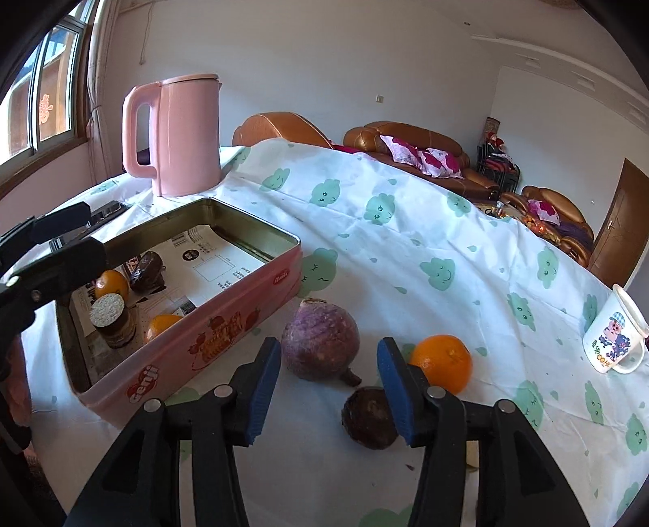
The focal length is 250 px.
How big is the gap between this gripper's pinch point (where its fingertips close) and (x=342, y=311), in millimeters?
26

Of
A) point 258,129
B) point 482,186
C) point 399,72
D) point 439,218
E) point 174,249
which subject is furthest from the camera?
point 482,186

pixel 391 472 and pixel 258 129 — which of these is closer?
pixel 391 472

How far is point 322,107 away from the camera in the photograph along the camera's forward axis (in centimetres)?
211.3

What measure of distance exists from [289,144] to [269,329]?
0.381 m

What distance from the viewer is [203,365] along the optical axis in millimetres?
146

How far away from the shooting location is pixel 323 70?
1838mm

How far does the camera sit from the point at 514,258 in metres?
0.285

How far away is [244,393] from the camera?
3.02 inches

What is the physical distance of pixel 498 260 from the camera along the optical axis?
0.292 m

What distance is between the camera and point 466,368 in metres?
0.138

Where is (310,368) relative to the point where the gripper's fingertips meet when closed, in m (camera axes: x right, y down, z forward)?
(-0.011, 0.012, 0.001)

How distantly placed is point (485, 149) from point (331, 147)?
11.205ft

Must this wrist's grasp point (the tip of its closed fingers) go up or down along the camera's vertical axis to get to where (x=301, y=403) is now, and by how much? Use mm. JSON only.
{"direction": "down", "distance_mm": 41}

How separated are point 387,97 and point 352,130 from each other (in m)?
0.679

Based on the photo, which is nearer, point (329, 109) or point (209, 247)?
point (209, 247)

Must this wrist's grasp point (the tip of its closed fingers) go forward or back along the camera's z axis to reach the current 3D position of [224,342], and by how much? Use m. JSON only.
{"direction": "forward", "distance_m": 0.028}

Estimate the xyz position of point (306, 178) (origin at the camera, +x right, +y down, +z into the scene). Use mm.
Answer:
(-36, -167, 389)

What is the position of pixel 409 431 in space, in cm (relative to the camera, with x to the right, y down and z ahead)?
(2.5, 4.7, 6.4)

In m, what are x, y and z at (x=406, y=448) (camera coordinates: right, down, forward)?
(0.048, 0.104, 0.122)

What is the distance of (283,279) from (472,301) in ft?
0.648

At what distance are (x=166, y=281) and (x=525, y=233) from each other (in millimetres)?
473

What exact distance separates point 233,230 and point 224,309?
0.142 metres

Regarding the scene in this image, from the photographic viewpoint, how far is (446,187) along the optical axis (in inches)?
88.15

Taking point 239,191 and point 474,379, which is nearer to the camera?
point 474,379

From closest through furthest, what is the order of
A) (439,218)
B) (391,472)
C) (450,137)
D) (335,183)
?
(391,472) < (439,218) < (335,183) < (450,137)

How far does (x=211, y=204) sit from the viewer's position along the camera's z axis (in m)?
0.251
